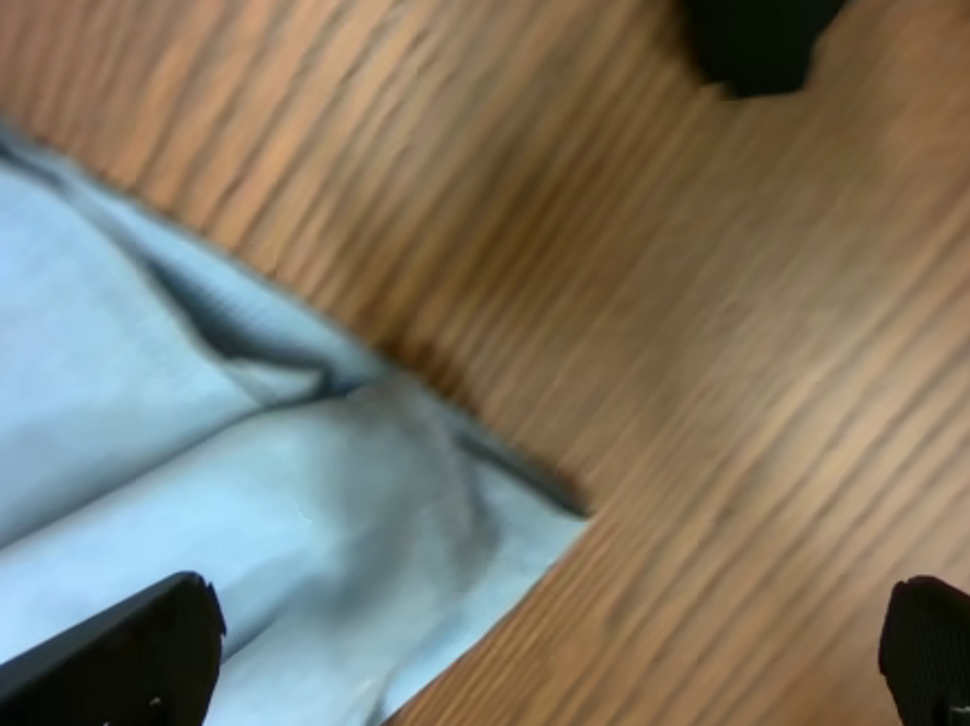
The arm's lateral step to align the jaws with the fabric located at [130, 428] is 10.8cm left.
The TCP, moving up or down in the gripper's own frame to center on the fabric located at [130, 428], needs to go 2.2cm down.
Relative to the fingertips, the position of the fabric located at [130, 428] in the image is higher.
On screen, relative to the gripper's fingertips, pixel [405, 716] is lower.
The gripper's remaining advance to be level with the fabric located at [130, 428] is 8.4cm.
